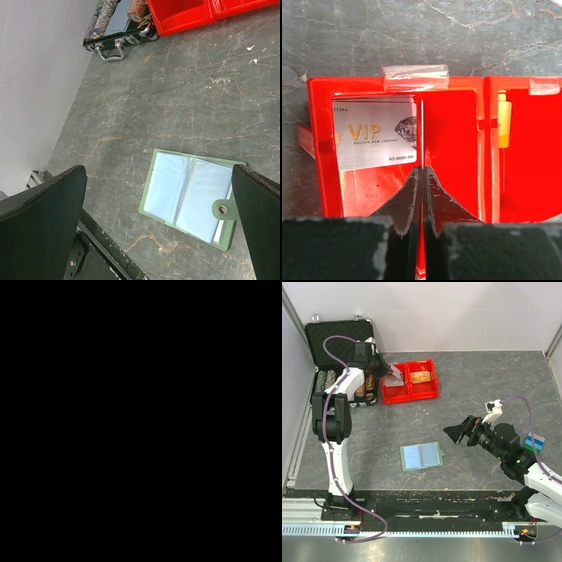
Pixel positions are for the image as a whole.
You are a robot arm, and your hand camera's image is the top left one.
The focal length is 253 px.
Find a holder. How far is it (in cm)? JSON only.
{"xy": [158, 175], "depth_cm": 38.1}
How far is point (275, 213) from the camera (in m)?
0.09
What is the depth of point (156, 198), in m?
0.37
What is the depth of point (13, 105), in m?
0.67
